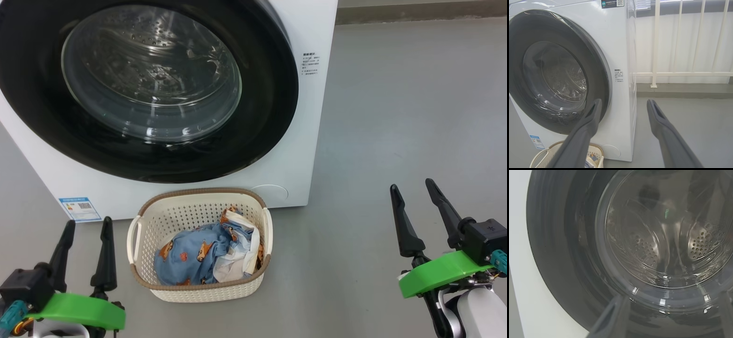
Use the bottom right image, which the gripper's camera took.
The spot at pixel (696, 249) is how far from the camera? (in m) 0.432 m.
Camera distance of the spot at pixel (545, 302)? (in m) 0.470 m.
Is the distance from the camera to the spot at pixel (647, 192) smaller than the distance from the camera to the spot at pixel (535, 298)? True or false? True.
